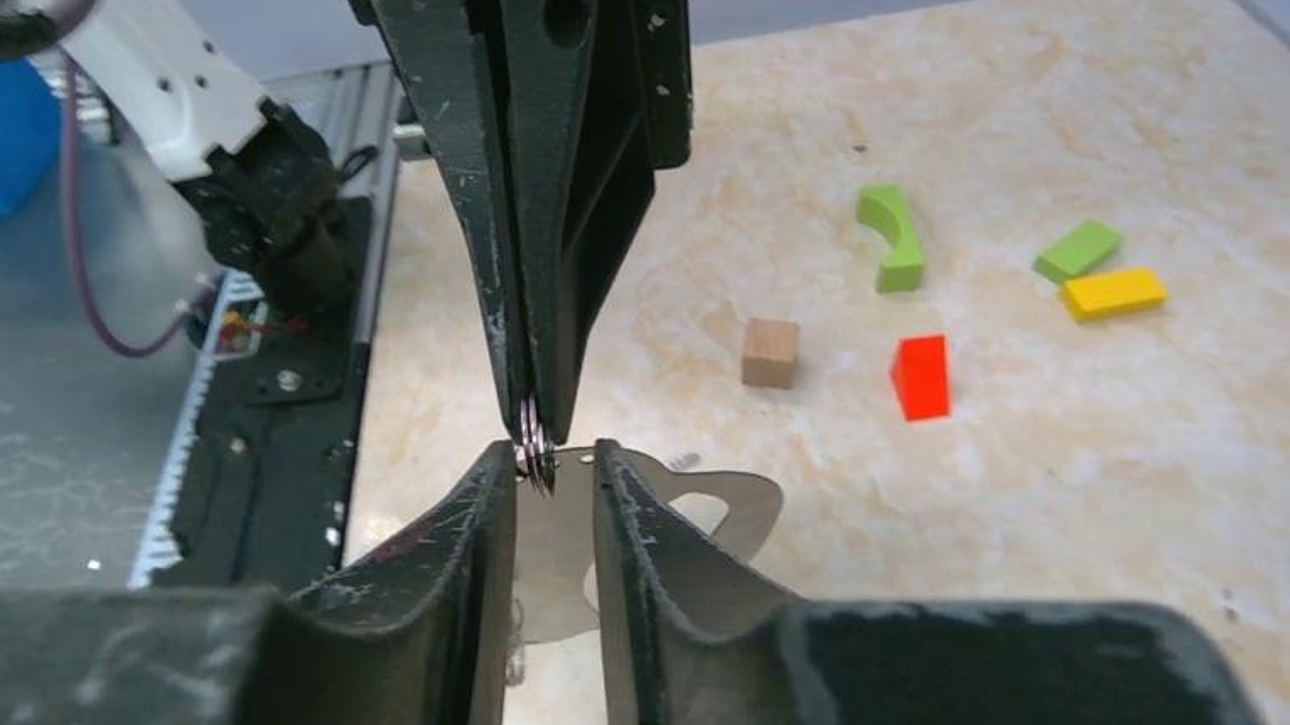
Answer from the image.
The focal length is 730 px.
Let me know the depth of the red block at (x=919, y=361). (in centimetres) -> Roughly 41.2 centimeters
Let me know the depth of the green block at (x=1088, y=243). (in centimetres) -> Roughly 45.7 centimeters
What length does the red block at (x=919, y=361) have, in centimetres? -> Roughly 4.8 centimeters
